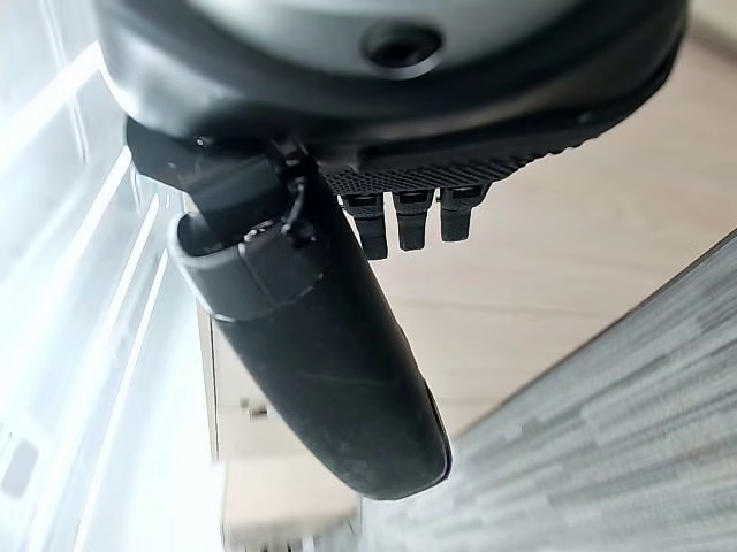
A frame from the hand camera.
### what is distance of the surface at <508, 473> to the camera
Estimated at 104.9 cm.

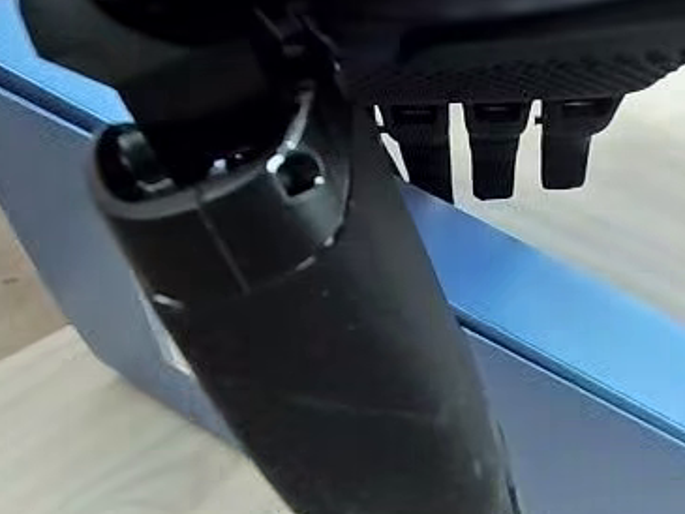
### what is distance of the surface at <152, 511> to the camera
Estimated at 31.7 cm.

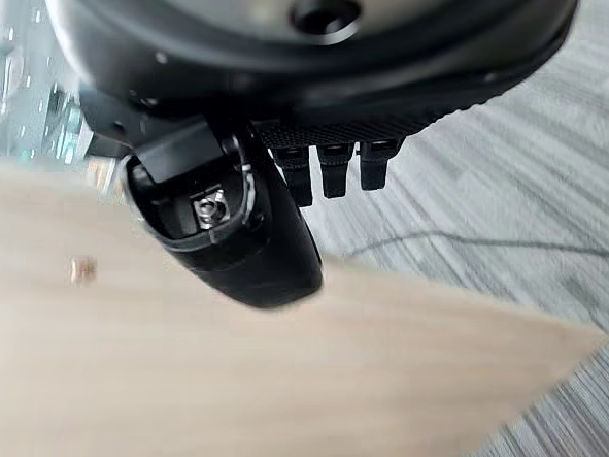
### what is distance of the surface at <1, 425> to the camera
Estimated at 13.0 cm.

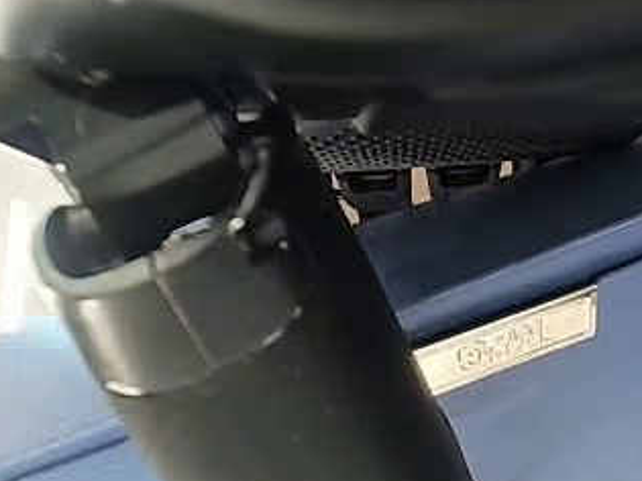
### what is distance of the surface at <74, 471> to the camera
Estimated at 11.4 cm.

